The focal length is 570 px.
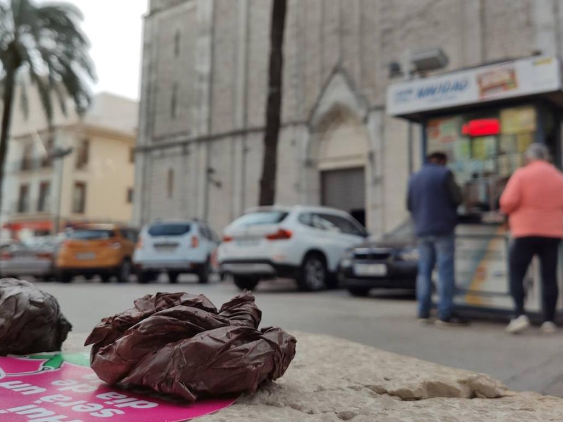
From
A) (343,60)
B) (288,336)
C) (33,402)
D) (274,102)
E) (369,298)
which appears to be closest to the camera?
(33,402)

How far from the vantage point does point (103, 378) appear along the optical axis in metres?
2.90

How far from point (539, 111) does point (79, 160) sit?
39057 millimetres

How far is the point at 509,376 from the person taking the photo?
12.6 feet

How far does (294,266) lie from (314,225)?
1080 mm

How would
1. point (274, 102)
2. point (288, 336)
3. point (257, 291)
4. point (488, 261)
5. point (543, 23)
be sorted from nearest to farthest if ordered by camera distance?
point (288, 336), point (488, 261), point (257, 291), point (274, 102), point (543, 23)

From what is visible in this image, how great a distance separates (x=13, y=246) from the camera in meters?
15.9

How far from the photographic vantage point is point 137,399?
272cm

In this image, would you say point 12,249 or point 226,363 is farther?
point 12,249

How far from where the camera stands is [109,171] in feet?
142

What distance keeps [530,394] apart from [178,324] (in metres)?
2.00

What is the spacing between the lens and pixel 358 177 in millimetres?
21899

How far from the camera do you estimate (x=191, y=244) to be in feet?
43.7

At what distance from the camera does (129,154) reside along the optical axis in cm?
4476

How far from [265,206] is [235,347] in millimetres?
9810

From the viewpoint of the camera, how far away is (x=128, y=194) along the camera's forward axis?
44917 millimetres

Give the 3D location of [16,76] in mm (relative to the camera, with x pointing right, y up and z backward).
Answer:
(-9729, 4945, -20846)

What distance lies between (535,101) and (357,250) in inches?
162

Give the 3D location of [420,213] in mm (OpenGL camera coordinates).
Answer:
(1583, -28, -6561)

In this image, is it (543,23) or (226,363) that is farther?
(543,23)

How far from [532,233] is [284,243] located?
5179 millimetres

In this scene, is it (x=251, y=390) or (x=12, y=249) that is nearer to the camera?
(x=251, y=390)

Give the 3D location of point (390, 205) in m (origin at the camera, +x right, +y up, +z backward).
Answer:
(3.71, 0.20, -19.62)
